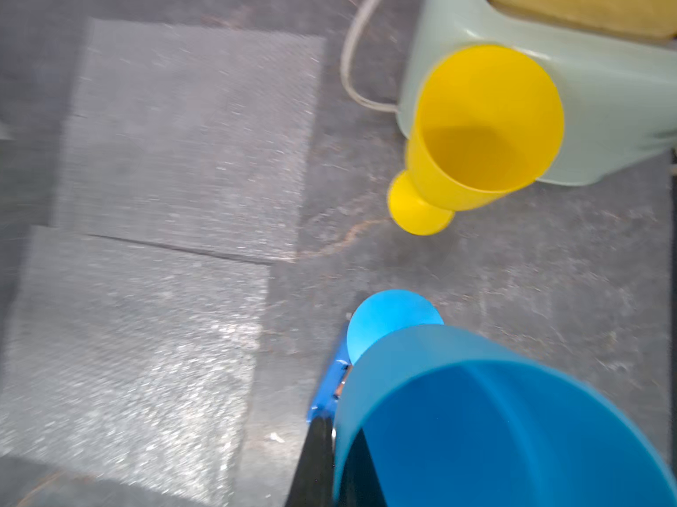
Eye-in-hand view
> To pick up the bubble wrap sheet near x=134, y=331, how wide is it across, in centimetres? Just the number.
30
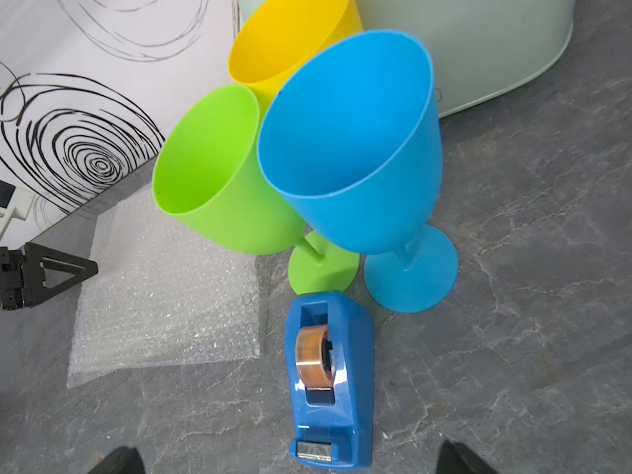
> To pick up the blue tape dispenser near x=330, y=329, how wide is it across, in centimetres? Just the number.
6
